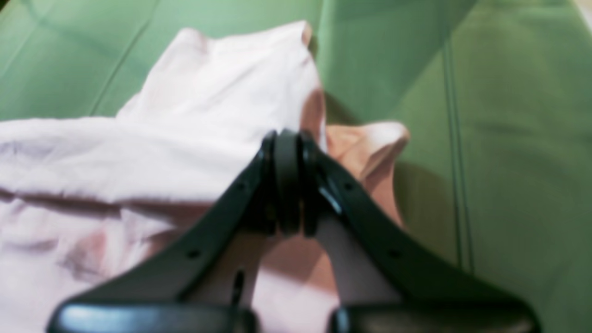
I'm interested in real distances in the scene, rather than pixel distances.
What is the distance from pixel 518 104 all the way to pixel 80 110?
1.481 feet

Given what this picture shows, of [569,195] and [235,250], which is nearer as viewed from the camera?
[235,250]

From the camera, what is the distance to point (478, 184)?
19.5 centimetres

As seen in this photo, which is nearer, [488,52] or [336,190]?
[336,190]

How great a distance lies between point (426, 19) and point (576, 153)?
0.195 meters

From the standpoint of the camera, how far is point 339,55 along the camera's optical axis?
0.276m

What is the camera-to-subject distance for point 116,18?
0.366 m

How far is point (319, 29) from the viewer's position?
11.74 inches

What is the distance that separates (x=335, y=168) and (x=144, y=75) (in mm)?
308

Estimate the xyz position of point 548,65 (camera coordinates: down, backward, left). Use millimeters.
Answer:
(-97, -238, -241)

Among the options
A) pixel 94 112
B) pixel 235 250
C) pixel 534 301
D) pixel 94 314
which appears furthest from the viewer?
pixel 94 112

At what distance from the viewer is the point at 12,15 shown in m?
0.414

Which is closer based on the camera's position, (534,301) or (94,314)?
(94,314)

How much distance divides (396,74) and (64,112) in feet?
1.221

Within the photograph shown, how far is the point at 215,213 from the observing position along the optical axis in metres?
0.072

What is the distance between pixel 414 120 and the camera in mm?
229

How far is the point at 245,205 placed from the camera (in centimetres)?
7.5

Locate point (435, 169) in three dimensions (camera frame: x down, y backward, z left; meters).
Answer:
(0.002, -0.205, -0.113)

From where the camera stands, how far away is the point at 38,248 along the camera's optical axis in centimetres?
19.8

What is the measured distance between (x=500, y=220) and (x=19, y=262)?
0.370 m

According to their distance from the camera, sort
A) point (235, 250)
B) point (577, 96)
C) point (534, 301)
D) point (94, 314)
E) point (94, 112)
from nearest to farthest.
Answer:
1. point (94, 314)
2. point (235, 250)
3. point (534, 301)
4. point (577, 96)
5. point (94, 112)

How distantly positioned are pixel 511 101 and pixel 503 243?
13.3 cm

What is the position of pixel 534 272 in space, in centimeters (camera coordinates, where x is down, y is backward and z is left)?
(6.9, -16.4, -15.7)
